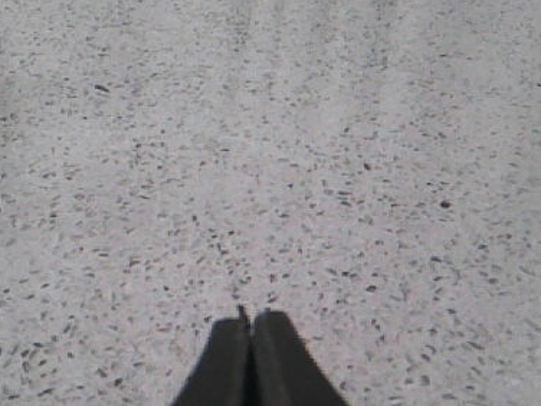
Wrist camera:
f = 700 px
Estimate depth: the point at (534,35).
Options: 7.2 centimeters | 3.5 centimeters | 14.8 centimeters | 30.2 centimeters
30.2 centimeters
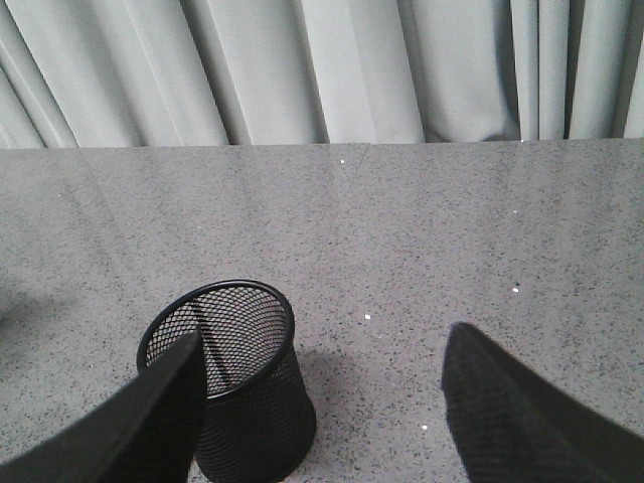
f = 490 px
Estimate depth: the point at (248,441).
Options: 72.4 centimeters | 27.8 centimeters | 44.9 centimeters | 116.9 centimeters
27.8 centimeters
